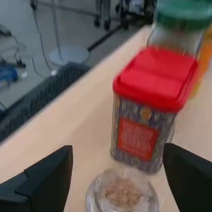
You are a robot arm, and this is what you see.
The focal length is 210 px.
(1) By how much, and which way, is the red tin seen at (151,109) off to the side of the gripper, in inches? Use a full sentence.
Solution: For the fingers to line up with the red tin seen at (151,109), the hand should shift 0.9 in to the right.
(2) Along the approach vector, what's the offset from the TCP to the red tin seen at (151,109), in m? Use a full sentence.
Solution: The forward distance from the fingertips along the gripper's pointing direction to the red tin seen at (151,109) is 0.034 m.
